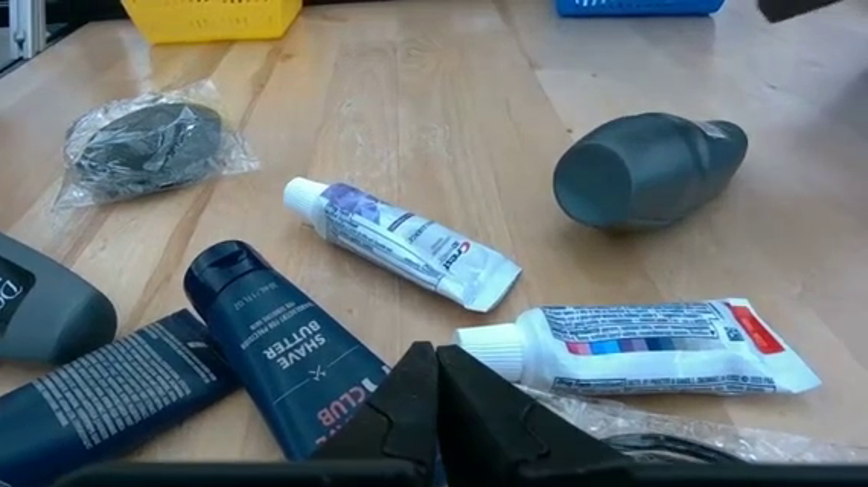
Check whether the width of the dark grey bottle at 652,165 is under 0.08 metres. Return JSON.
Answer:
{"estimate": true}
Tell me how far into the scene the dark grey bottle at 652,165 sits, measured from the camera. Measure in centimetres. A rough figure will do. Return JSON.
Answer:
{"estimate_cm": 18}
